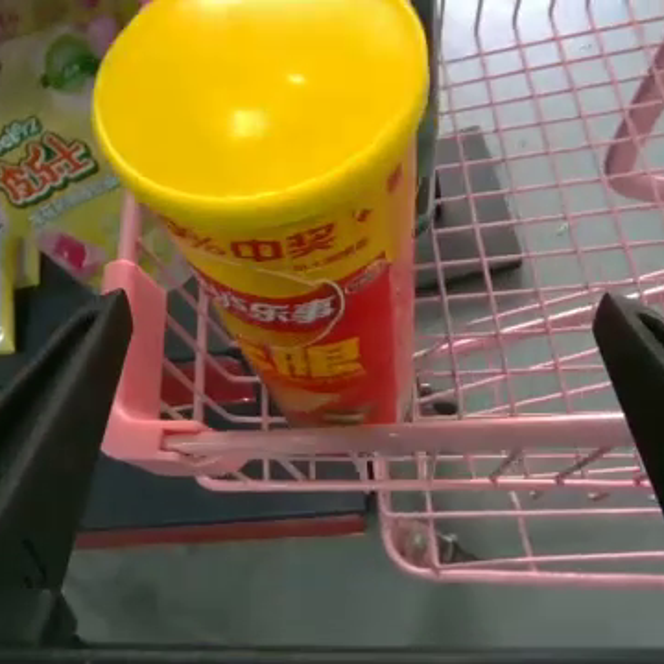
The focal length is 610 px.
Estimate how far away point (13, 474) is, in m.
0.075
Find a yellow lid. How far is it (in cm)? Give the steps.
Pixel: (260, 93)
Edge pixels: (94, 114), (419, 114)
Size in pixels = 419 - 94 = 325 px
Physical size ≈ 6.4 cm
Depth = focal length * physical size / size in pixels = 610 * 6.4 / 325 = 12.0 cm
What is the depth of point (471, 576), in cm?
69.7
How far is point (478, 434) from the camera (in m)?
0.178
